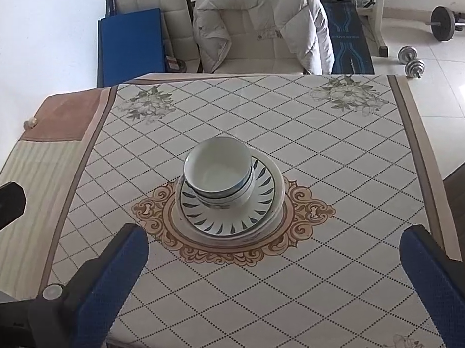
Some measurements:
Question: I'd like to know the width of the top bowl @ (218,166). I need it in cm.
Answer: Approx. 11.5 cm

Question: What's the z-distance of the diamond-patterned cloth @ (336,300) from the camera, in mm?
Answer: Approx. 446 mm

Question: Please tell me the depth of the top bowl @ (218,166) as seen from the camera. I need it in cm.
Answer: Approx. 51.4 cm

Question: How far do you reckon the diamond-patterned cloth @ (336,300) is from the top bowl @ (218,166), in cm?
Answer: Approx. 30.4 cm

